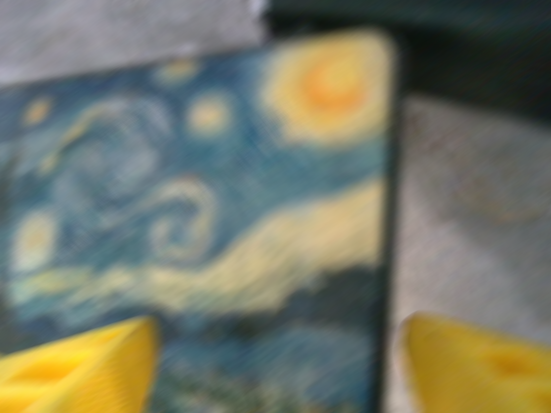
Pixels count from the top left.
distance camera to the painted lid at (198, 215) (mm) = 128
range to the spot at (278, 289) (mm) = 109
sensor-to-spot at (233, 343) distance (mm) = 111
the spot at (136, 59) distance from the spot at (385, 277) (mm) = 310
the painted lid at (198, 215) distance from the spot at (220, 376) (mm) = 57
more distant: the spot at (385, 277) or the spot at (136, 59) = spot at (136, 59)
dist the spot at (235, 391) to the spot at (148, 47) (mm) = 307
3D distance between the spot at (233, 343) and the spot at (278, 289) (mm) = 24
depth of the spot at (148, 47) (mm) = 308
